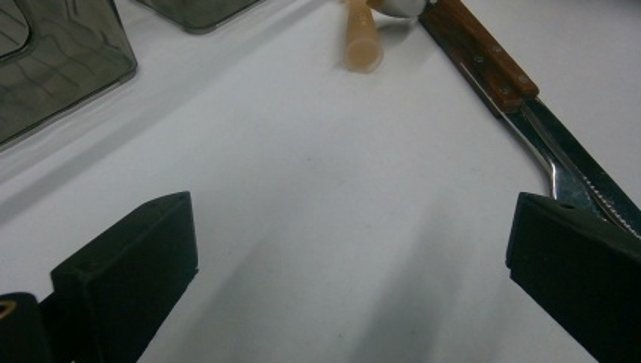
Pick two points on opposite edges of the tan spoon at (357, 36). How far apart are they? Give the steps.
Actual span ≈ 1.7 cm
Opposite edges: (346, 36), (378, 36)
Span in pixels = 378 − 346 = 32 px
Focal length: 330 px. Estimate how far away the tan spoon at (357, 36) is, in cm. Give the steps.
Depth = focal length × actual span ÷ span in pixels = 330 × 1.7 ÷ 32 = 17.5 cm
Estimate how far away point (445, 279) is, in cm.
12.2
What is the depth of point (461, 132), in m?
0.166
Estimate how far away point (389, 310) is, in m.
0.113
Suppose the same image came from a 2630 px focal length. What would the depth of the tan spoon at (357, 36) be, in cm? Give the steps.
Depth = focal length × actual span ÷ span in pixels = 2630 × 1.7 ÷ 32 = 139.7 cm
